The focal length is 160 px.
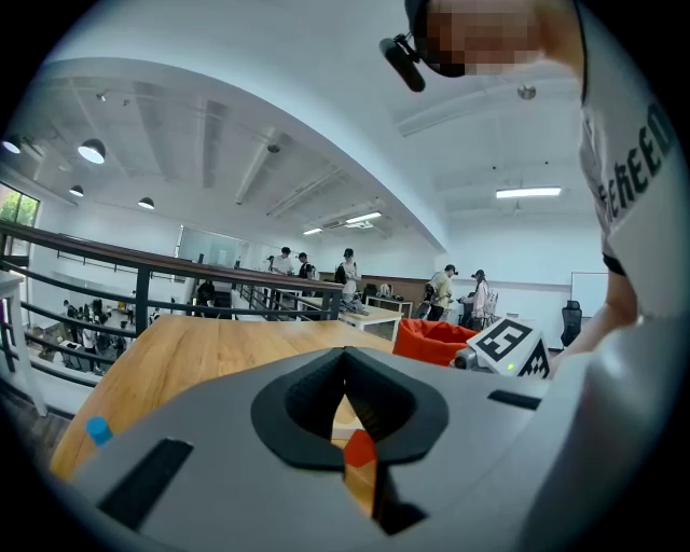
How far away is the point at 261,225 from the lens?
218.55 inches

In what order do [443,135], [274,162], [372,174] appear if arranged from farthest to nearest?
1. [274,162]
2. [443,135]
3. [372,174]

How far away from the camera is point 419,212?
94.01 inches

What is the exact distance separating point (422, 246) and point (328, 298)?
3.919m

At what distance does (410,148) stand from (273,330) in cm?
324.7

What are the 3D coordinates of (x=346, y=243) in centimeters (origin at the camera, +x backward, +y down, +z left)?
(-602.5, -100.5, -14.4)

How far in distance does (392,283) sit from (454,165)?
11.035 ft

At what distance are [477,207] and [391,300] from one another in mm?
3360

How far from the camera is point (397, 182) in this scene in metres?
1.894

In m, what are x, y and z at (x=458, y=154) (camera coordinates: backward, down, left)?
(-2.181, -2.077, -2.088)

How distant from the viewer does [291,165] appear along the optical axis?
3332mm

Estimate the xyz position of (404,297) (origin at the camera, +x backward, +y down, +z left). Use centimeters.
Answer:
(-433.3, 76.3, -173.5)

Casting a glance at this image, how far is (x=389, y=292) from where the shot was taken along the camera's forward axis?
14.650 feet

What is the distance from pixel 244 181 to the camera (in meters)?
3.886

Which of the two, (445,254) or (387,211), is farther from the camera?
(387,211)

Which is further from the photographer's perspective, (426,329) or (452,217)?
(452,217)

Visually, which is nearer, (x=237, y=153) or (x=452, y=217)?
(x=237, y=153)

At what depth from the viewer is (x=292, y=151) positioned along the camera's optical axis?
286.5 centimetres

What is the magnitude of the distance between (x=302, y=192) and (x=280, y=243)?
8.143 feet

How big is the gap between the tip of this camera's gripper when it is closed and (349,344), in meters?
0.637

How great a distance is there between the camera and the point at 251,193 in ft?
15.343

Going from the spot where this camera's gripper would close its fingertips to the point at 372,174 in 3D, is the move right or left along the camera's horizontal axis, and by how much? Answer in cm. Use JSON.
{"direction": "right", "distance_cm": 29.8}

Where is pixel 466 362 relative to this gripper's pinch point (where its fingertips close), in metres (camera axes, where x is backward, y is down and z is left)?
(-0.029, 0.050, -0.128)

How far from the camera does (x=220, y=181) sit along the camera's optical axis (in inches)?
158.75

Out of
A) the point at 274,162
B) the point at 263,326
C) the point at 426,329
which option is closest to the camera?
the point at 426,329

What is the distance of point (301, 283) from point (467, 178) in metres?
3.874

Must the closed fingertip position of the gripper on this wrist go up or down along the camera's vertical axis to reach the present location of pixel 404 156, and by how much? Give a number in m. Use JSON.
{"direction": "up", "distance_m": 1.819}
